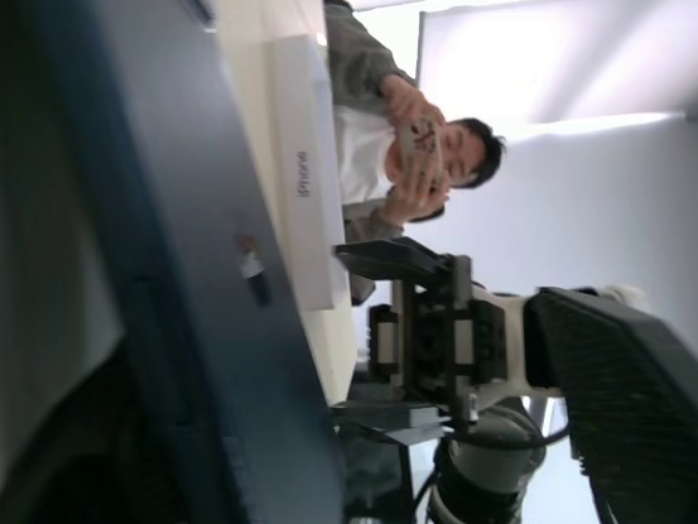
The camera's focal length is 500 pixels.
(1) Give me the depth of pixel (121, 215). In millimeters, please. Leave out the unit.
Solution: 64
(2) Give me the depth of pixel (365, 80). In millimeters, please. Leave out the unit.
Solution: 922
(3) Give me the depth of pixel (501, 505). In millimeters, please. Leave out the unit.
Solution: 343
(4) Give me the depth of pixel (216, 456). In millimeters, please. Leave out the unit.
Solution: 66
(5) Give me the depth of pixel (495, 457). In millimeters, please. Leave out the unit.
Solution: 324
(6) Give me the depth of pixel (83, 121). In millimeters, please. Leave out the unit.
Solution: 63
